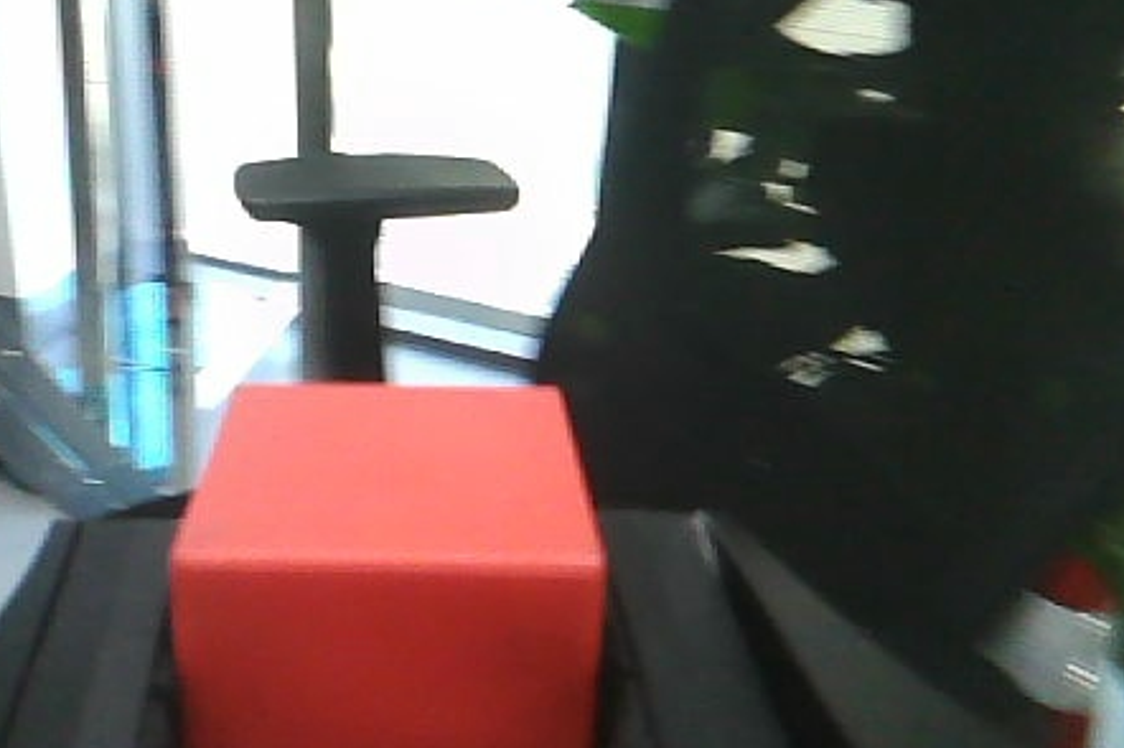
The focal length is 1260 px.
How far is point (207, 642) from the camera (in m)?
0.09
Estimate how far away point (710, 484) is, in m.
0.91
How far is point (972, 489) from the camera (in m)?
0.78
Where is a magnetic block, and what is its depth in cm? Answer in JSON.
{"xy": [385, 647], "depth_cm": 8.8}
